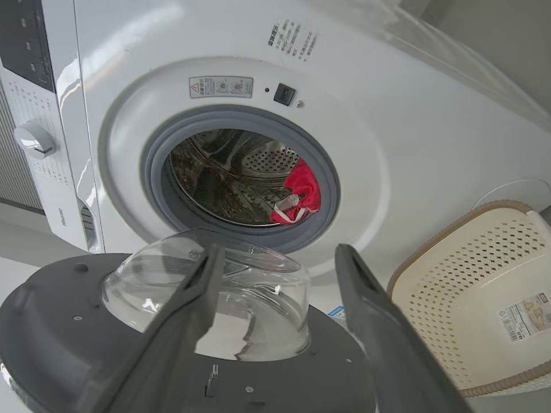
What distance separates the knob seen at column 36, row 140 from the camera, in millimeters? The camera is 402 mm from the knob seen at column 36, row 140.
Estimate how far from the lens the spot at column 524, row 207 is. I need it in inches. About 14.2 in from the camera.
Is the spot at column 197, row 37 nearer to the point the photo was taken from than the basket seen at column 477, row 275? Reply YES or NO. YES
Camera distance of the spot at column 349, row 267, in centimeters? About 9.1 cm.
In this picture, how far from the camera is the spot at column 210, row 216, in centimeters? Roughly 63.9 cm.
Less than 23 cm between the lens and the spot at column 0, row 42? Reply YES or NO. NO
